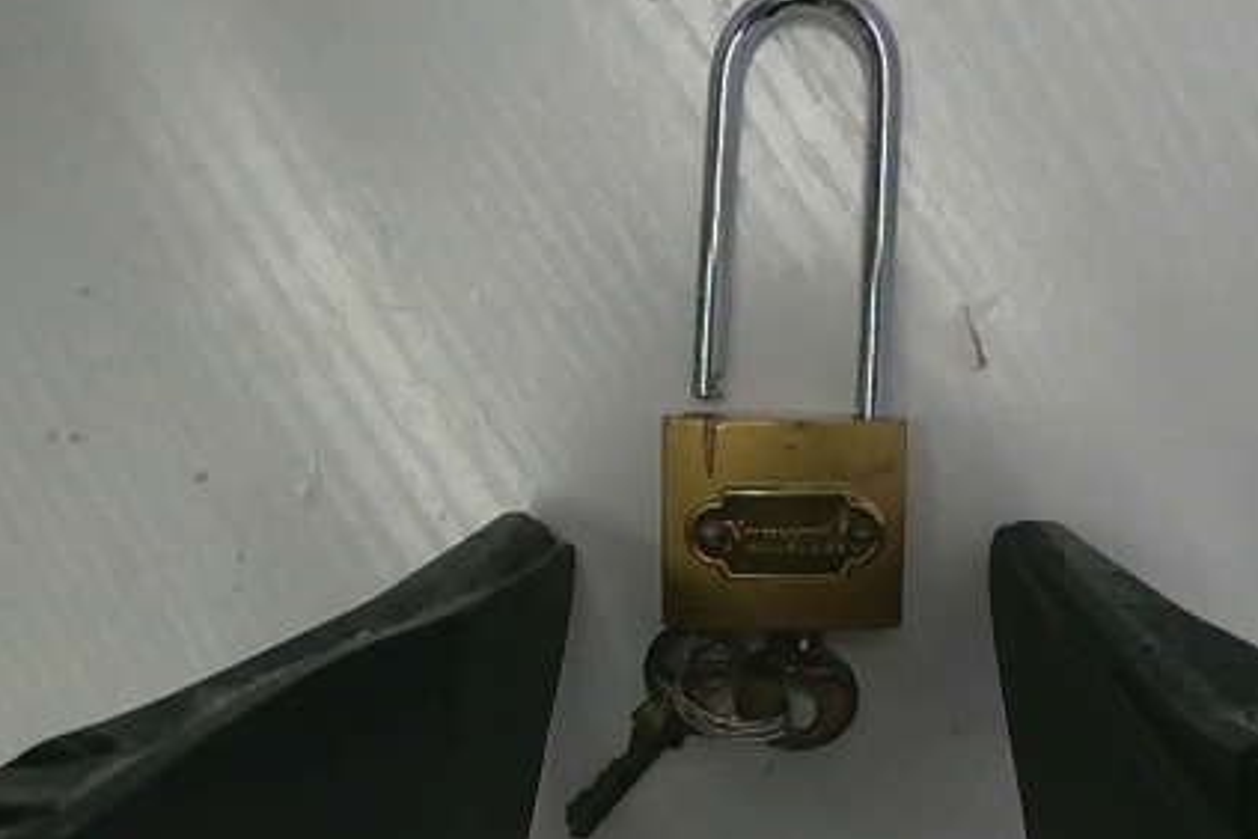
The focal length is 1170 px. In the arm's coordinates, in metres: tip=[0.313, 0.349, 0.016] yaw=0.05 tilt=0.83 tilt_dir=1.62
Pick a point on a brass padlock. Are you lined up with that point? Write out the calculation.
Brass padlock: at (786, 507)
Going straight down, the gripper lands at: (775, 538)
Gap right in the image: about 0.001 m
Gap up in the image: about 0.005 m
Image right, in the arm's axes = (cos(yaw), sin(yaw)) = (cos(0.05), sin(0.05)) = (0.999, 0.050)
Image up, in the arm's axes = (-sin(yaw), cos(yaw)) = (-0.050, 0.999)
Move = gap right * image right + gap up * image up = 0.001 * (0.999, 0.050) + 0.005 * (-0.050, 0.999) = (0.001, 0.005) m
Goal = tip + move = (0.313, 0.349) + (0.001, 0.005) = (0.314, 0.354) m
Distance to move = sqrt(0.001^2 + 0.005^2) = 0.005 m
Lined up (within 0.02 m)? 0.005 < 0.02, so yes
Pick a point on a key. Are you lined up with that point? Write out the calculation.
Key: at (661, 730)
Going straight down, the gripper lands at: (775, 538)
Gap right in the image: about -0.014 m
Gap up in the image: about -0.025 m
Image right, in the arm's axes = (cos(yaw), sin(yaw)) = (cos(0.05), sin(0.05)) = (0.999, 0.050)
Image up, in the arm's axes = (-sin(yaw), cos(yaw)) = (-0.050, 0.999)
Move = gap right * image right + gap up * image up = -0.014 * (0.999, 0.050) + (-0.025) * (-0.050, 0.999) = (-0.013, -0.026) m
Goal = tip + move = (0.313, 0.349) + (-0.013, -0.026) = (0.300, 0.323) m
Distance to move = sqrt((-0.013)^2 + (-0.026)^2) = 0.029 m
Lined up (within 0.02 m)? 0.029 >= 0.02, so no
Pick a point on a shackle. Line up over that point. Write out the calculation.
Shackle: at (780, 1)
Going straight down, the gripper lands at: (775, 538)
Gap right in the image: about 0.000 m
Gap up in the image: about 0.067 m
Image right, in the arm's axes = (cos(yaw), sin(yaw)) = (cos(0.05), sin(0.05)) = (0.999, 0.050)
Image up, in the arm's axes = (-sin(yaw), cos(yaw)) = (-0.050, 0.999)
Move = gap right * image right + gap up * image up = 0.000 * (0.999, 0.050) + 0.067 * (-0.050, 0.999) = (-0.003, 0.067) m
Goal = tip + move = (0.313, 0.349) + (-0.003, 0.067) = (0.310, 0.416) m
Distance to move = sqrt((-0.003)^2 + 0.067^2) = 0.067 m
Already lined up (within 0.02 m)? 0.067 >= 0.02, so no
